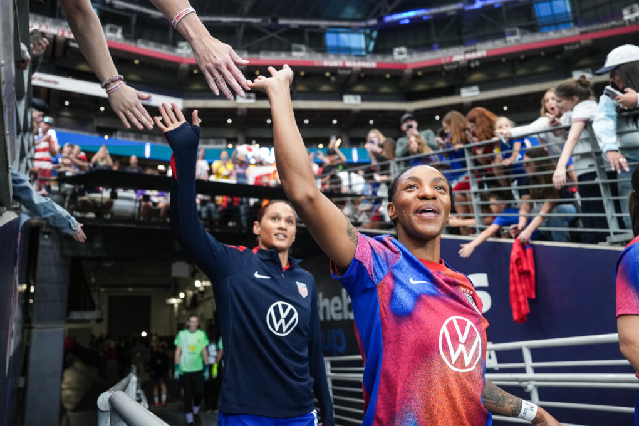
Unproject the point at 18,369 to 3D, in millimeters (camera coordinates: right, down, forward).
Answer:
(-3766, 1956, 5803)

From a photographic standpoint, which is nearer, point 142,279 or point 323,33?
point 142,279

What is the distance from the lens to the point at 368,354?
147 cm

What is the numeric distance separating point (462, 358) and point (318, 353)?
1463 millimetres

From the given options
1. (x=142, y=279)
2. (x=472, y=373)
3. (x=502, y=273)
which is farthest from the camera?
(x=142, y=279)

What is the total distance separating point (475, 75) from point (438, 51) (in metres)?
2.96

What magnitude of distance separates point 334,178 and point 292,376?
22.1 feet

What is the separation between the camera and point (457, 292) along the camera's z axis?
60.2 inches

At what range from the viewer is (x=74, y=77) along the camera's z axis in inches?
1029

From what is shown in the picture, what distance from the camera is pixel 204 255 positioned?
2.42m

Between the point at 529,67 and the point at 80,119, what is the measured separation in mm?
28033

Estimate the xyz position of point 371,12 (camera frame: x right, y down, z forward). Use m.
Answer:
(3.76, -14.57, 33.79)

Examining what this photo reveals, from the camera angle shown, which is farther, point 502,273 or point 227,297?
point 502,273

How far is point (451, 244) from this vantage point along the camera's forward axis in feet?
20.8

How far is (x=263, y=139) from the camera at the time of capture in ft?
99.8

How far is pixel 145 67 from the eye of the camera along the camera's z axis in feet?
94.0

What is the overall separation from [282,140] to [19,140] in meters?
3.20

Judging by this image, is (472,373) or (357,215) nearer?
(472,373)

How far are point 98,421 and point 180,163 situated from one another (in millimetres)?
1051

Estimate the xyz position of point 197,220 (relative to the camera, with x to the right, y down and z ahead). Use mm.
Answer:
(-590, 38, 2248)

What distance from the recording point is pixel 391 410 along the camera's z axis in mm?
1365

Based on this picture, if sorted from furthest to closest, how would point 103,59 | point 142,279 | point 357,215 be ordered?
point 142,279 > point 357,215 > point 103,59

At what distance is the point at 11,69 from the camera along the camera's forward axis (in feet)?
4.31
